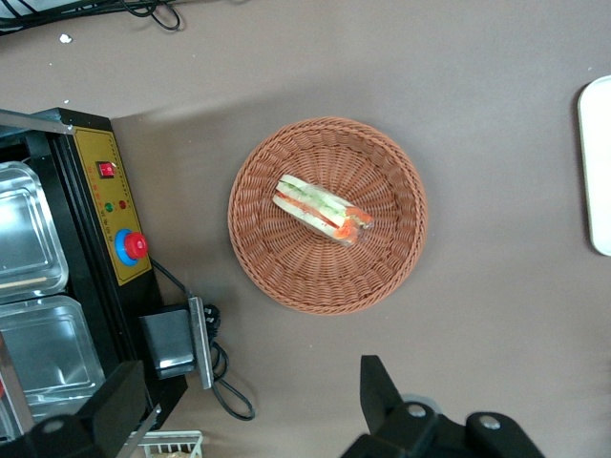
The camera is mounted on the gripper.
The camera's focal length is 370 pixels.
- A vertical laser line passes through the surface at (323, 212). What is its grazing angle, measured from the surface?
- About 51 deg
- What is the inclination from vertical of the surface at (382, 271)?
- About 39 deg
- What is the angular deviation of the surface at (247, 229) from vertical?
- About 35 deg
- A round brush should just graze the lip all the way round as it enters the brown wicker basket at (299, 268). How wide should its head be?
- About 27.4 centimeters
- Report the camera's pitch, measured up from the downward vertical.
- About 11 deg
